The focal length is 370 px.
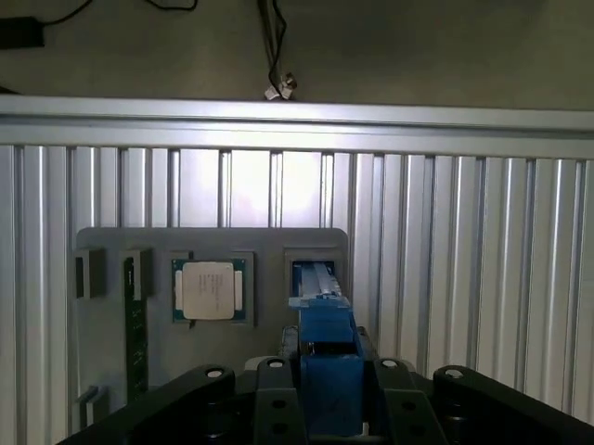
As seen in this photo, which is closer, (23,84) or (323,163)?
(323,163)

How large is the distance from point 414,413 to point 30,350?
315 millimetres

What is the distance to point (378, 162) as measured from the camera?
28.4cm

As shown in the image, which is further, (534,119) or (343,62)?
(343,62)

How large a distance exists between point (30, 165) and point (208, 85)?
898mm

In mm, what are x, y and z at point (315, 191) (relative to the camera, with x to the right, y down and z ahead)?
(14, -27, 283)

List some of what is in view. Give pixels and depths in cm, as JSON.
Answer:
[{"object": "green memory stick", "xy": [136, 324], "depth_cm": 26.4}]

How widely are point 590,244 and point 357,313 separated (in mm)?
194

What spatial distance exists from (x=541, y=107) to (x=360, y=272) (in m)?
1.149

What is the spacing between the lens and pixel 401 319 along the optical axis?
0.941 ft

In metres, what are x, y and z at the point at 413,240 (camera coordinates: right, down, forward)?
(0.091, 0.011, 0.285)

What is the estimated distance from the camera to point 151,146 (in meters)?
0.279

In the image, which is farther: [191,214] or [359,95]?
[359,95]

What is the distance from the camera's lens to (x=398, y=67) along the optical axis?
1.093 metres

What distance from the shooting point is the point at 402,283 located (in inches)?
11.26

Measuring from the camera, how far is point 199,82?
3.577 feet

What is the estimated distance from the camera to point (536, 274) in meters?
0.288

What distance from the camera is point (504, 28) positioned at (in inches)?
43.27
